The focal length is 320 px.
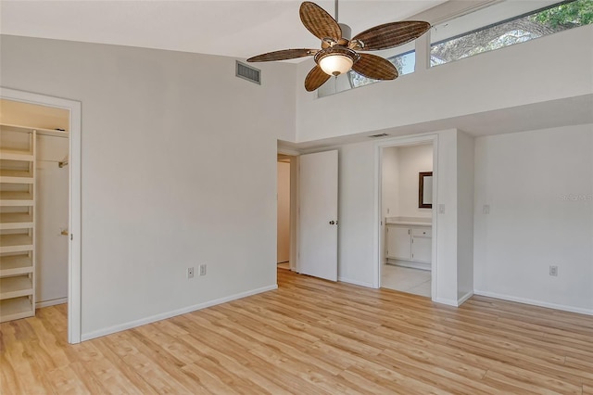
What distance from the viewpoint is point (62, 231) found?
12.8 feet

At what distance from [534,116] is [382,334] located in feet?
8.96

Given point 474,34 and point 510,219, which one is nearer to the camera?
point 474,34

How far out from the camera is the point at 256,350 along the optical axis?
8.84ft

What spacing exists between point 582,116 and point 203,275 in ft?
14.6

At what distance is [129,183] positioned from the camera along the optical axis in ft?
10.3

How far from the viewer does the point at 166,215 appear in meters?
3.43

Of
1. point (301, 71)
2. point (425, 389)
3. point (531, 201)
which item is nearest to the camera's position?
point (425, 389)

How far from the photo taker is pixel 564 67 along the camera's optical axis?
2721mm

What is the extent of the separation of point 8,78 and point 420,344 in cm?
409

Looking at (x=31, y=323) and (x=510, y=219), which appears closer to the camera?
(x=31, y=323)

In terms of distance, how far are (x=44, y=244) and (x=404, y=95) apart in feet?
15.3

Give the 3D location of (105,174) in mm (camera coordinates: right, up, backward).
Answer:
(-1816, 215, -2994)

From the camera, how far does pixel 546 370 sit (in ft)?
7.83

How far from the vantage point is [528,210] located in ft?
13.1

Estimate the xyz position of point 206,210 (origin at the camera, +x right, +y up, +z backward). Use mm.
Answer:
(-1081, -161, -3773)

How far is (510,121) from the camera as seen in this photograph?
352 centimetres

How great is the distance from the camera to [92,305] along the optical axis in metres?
2.93

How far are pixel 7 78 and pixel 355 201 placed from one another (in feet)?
13.5

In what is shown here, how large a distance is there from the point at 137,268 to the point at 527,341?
3788mm

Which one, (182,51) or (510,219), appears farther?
(510,219)

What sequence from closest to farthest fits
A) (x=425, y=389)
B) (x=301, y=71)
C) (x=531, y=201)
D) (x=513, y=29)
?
(x=425, y=389)
(x=513, y=29)
(x=531, y=201)
(x=301, y=71)

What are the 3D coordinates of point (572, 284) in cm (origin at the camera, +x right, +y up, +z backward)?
(322, -101, -369)
